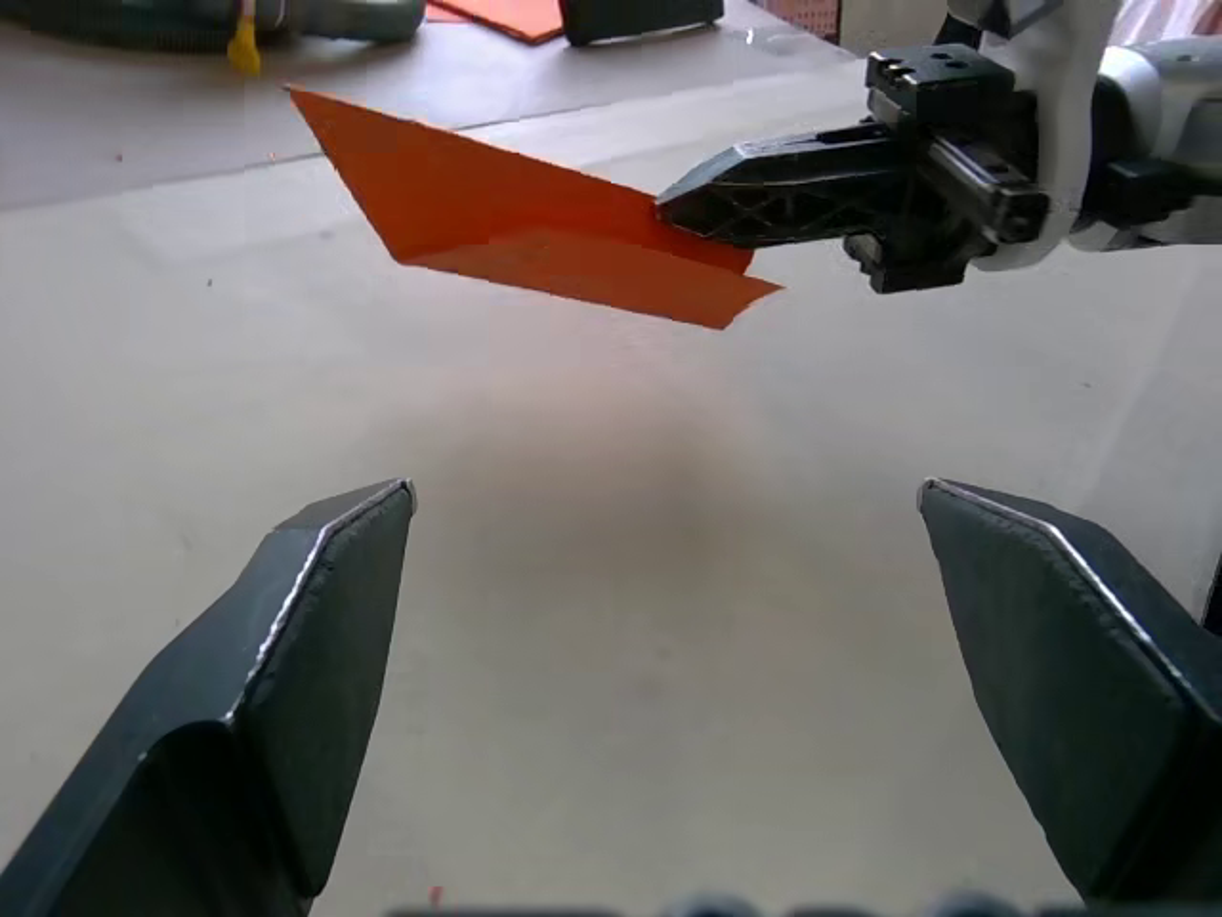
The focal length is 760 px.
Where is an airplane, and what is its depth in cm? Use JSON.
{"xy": [516, 213], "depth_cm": 19.9}
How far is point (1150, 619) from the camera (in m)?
0.064
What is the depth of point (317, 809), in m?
0.069
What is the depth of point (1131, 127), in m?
0.213
